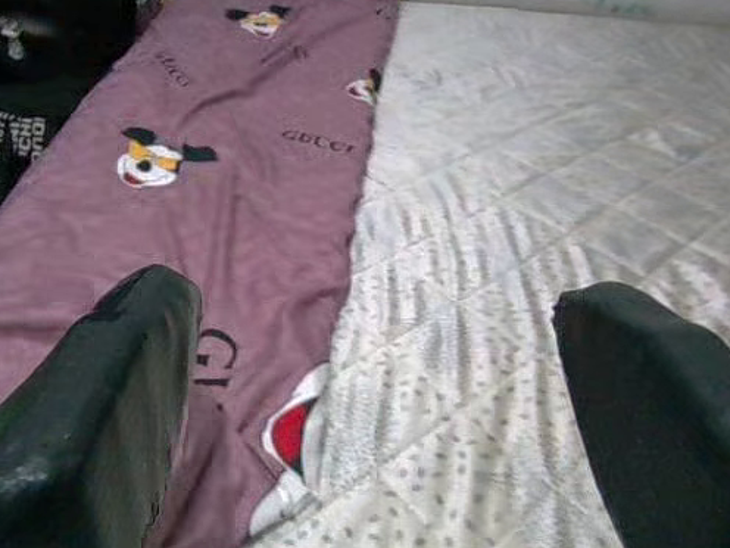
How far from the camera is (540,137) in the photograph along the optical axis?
2.915ft

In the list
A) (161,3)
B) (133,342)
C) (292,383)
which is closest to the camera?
(133,342)

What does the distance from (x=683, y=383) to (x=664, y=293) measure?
651mm

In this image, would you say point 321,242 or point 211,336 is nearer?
point 211,336

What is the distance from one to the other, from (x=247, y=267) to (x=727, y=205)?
0.616 metres

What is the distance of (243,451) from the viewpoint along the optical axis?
1.460ft

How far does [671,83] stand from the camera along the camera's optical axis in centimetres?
106.4

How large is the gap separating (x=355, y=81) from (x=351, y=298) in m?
0.445

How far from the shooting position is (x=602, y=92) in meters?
1.021

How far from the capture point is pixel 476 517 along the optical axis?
455mm

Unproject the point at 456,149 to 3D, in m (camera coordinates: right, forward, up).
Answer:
(0.128, 0.848, 0.174)

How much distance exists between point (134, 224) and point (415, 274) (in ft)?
1.035

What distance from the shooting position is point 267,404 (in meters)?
0.481

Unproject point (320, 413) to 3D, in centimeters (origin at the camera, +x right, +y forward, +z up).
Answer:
(-3.7, 49.4, -11.5)

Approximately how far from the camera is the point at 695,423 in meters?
0.067

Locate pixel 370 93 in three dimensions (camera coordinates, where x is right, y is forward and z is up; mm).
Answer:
(7, 910, 274)

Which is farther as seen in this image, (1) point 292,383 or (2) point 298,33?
(2) point 298,33

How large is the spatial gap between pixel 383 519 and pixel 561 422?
0.598 feet

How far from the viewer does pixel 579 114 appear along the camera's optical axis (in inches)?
37.47

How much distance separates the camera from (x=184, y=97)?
86.1 cm

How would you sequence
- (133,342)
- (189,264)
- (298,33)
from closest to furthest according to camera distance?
(133,342) → (189,264) → (298,33)

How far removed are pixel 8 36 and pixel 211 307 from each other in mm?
832
